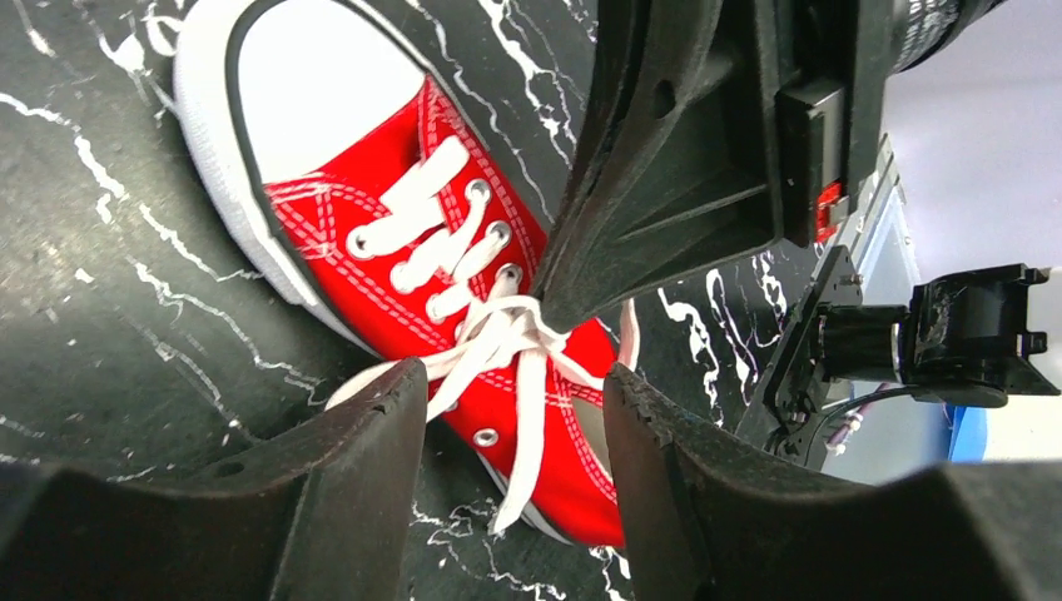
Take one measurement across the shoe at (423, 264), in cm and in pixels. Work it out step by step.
Physical size ≈ 7.8 cm
Endpoints: (327, 323), (523, 204)
Size in pixels = √((523 − 327)² + (323 − 204)²) = 229 px
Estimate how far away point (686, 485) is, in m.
0.078
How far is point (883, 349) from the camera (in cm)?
40.3
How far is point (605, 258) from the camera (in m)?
0.166
